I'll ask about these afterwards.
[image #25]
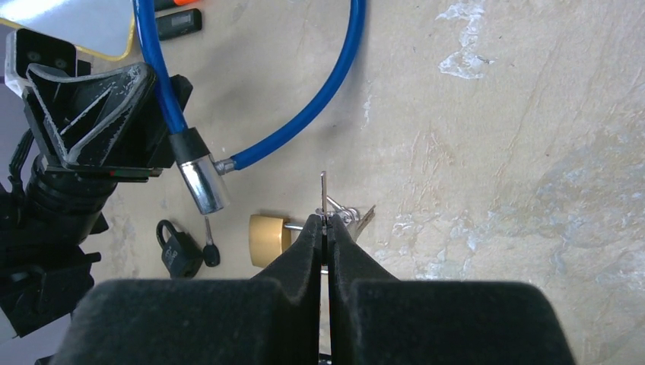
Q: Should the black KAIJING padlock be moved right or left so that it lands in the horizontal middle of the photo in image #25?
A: right
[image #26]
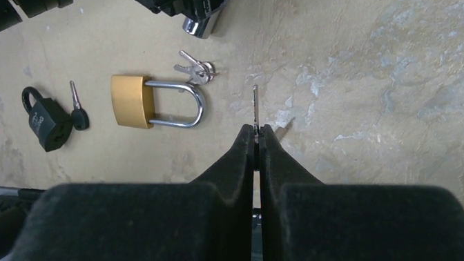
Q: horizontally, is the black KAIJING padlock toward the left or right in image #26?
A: left
